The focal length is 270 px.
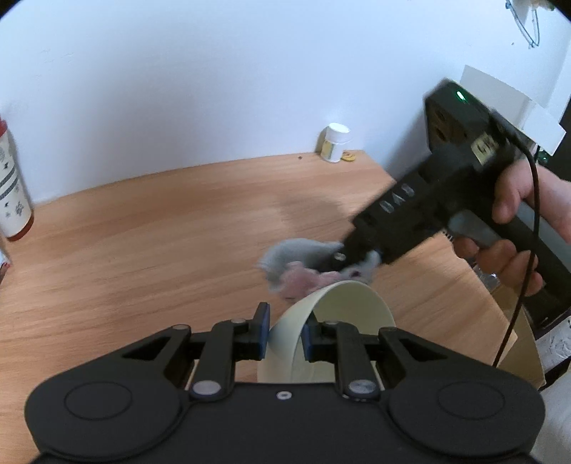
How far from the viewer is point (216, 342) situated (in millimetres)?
81

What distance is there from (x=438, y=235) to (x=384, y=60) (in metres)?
0.334

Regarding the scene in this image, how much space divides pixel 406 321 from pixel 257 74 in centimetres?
39.4

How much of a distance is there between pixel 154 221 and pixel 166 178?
0.095m

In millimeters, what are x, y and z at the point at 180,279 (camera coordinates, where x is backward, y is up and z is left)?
(-275, -41, 114)

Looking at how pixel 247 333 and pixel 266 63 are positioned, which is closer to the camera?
pixel 247 333

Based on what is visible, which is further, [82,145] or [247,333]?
[82,145]

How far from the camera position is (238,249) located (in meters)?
0.315

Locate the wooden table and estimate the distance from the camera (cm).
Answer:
(142, 228), 30.9 cm

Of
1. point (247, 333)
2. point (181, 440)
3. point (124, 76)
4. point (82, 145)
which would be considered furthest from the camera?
point (82, 145)

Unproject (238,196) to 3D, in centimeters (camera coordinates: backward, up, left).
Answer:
(-37.8, 6.7, 6.6)

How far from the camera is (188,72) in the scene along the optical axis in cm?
29.0

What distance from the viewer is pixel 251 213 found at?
1.181ft

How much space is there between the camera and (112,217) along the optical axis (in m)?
0.312

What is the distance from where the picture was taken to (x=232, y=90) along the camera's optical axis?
13.38 inches

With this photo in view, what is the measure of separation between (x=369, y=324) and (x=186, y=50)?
373 millimetres

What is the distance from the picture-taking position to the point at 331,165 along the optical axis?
47.7 cm

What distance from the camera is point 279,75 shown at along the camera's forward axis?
34.7cm
